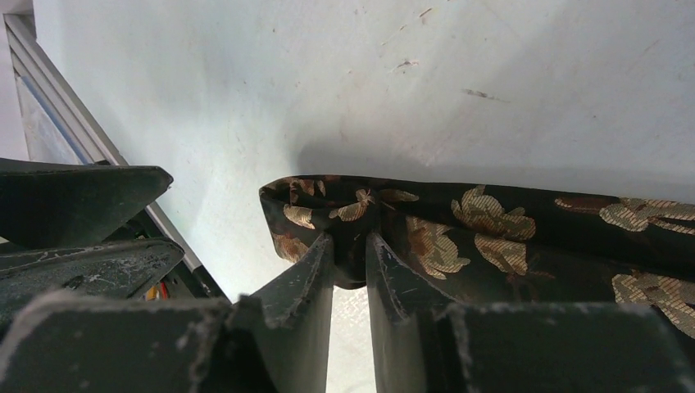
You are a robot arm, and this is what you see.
Does the fabric @ (502,243) appear on the right-hand side relative to the gripper?
Yes
